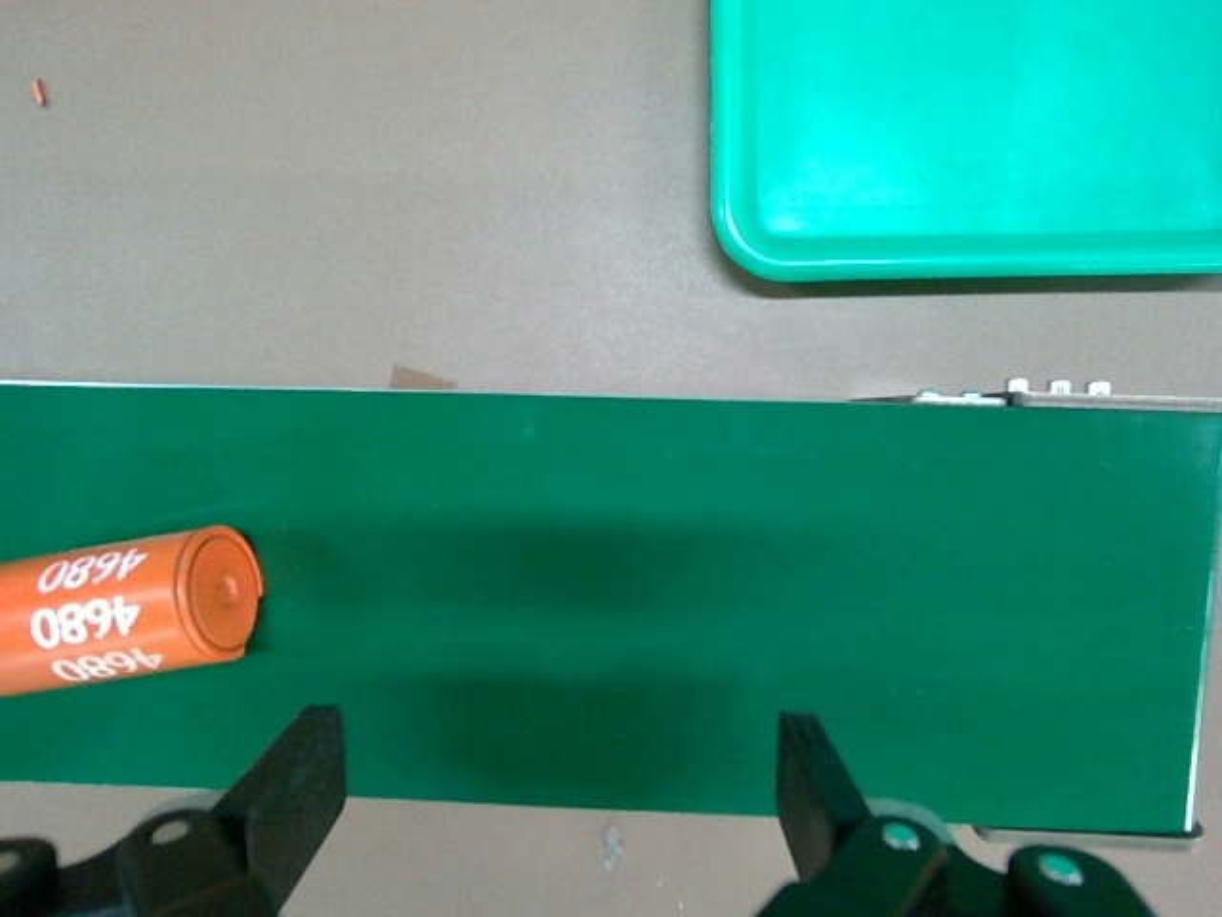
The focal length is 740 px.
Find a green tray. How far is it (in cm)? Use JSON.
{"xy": [554, 600], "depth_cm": 26.0}
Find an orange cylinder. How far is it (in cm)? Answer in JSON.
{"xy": [163, 602], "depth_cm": 22.0}
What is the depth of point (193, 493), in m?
0.261
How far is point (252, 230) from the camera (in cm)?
32.5
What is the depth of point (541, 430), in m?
0.256
